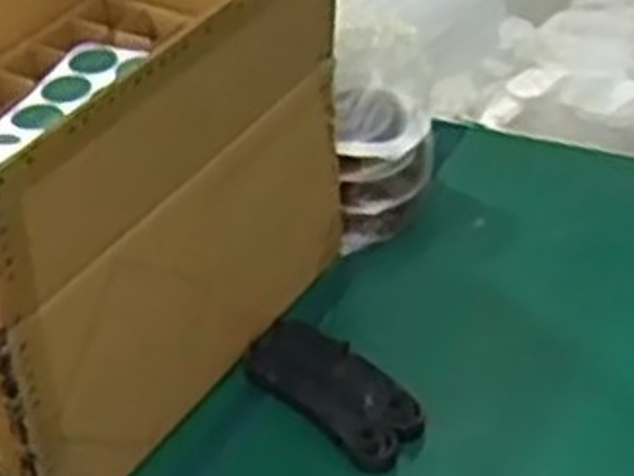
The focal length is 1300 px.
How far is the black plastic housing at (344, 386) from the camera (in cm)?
78.9
